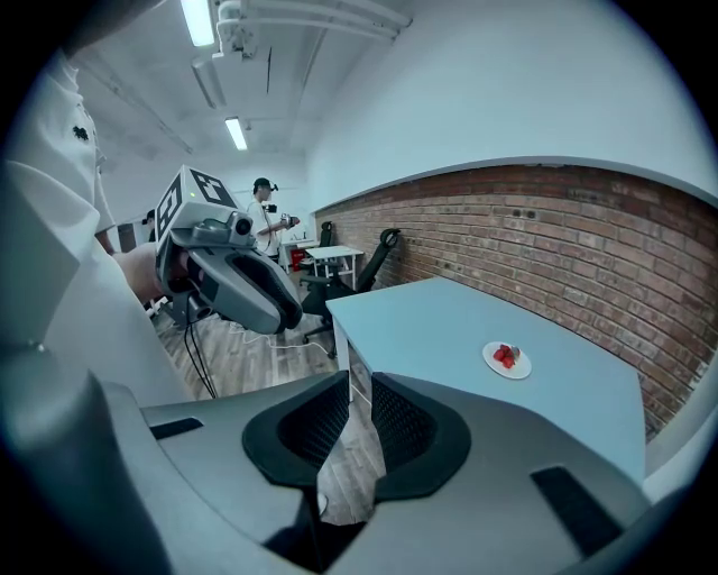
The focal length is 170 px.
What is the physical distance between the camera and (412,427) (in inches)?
2.56

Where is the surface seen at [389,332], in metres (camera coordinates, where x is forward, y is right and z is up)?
(0.559, 0.098, -0.154)

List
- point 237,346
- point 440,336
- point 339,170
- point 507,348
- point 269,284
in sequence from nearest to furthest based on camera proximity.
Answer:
point 269,284
point 507,348
point 440,336
point 237,346
point 339,170

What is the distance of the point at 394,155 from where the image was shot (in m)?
1.05

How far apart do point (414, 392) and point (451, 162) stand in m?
1.03

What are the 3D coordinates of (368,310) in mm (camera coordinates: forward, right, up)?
(706, 32, -96)

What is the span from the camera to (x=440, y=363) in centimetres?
41.6

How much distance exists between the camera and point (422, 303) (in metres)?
0.74

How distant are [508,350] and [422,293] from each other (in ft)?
1.67

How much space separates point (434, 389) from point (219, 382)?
172.6cm

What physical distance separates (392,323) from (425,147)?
1.02 meters

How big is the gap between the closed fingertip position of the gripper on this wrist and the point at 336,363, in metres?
1.44

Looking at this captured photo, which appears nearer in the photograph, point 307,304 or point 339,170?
point 307,304

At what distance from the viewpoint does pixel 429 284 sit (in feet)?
3.16

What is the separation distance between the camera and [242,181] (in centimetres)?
312.8

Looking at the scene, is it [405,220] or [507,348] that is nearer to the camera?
[507,348]

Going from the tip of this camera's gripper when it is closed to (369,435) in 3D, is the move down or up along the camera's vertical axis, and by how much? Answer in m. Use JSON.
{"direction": "down", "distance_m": 0.824}

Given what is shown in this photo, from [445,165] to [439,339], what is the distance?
0.87m

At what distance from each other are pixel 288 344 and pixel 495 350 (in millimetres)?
1691

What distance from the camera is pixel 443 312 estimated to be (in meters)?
0.66

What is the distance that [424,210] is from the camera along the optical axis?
110.5 cm

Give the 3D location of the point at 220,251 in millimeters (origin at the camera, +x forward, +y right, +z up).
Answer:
(128, -129, 34)

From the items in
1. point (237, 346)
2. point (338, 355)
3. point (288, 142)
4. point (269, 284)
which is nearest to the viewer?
point (269, 284)

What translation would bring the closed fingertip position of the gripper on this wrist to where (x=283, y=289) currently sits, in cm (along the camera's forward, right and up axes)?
(4.2, -6.5, 5.2)

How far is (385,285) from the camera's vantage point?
174.8cm

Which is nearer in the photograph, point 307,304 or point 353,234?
point 307,304

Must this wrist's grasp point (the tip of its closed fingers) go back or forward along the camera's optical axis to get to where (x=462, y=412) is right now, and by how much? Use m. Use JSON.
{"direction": "back", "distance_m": 0.052}
